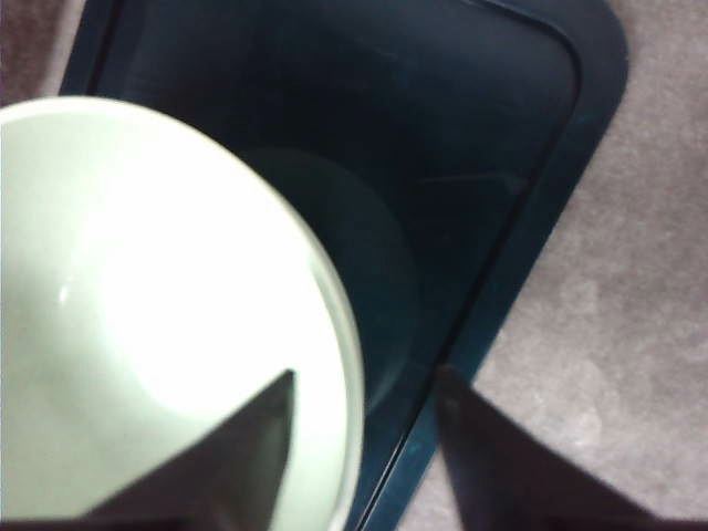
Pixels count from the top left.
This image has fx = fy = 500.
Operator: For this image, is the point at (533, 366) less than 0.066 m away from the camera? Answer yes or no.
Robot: No
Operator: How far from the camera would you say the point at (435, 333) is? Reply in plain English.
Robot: I'd estimate 0.151 m.
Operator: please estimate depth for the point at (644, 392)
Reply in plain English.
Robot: The camera is 0.146 m from the point at (644, 392).
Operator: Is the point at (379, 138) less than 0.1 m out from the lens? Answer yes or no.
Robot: No
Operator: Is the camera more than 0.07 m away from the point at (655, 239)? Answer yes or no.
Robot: Yes
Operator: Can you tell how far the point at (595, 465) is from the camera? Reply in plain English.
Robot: Around 0.151 m.
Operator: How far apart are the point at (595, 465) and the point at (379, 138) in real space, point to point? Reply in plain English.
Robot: About 0.117 m.
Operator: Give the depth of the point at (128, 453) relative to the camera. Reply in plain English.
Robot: 0.159 m from the camera.
